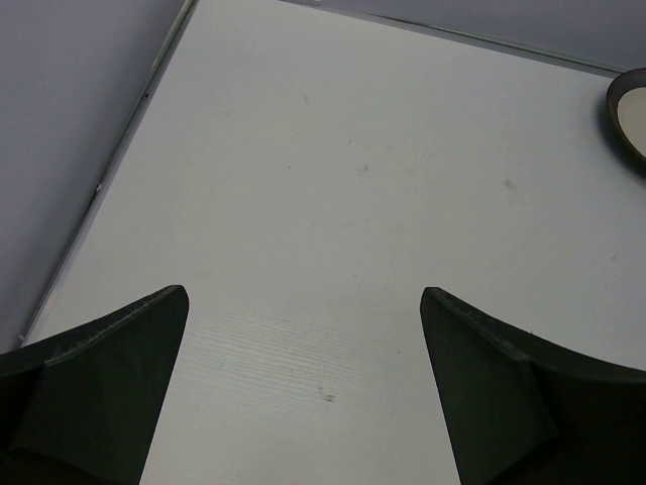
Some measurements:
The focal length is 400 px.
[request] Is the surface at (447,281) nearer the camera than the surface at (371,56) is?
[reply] yes
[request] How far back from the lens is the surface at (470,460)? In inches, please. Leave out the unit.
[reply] 4.0
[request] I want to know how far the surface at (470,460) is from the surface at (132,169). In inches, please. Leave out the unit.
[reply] 18.3
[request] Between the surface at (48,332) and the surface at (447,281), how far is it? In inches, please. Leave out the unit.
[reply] 16.0
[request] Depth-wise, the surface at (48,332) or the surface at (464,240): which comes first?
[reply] surface at (48,332)
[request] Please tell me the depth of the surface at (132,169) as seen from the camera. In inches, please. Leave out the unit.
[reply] 18.0
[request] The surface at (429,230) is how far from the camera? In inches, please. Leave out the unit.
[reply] 17.9
